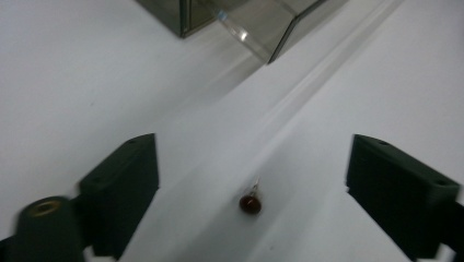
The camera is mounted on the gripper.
Question: Would you mind estimating how wide the small red bead @ x=250, y=203 is, in centimeters?
Answer: 1.1 cm.

Question: Distance of the small red bead @ x=250, y=203 from the lens, in centimeters?
Answer: 12.5 cm.

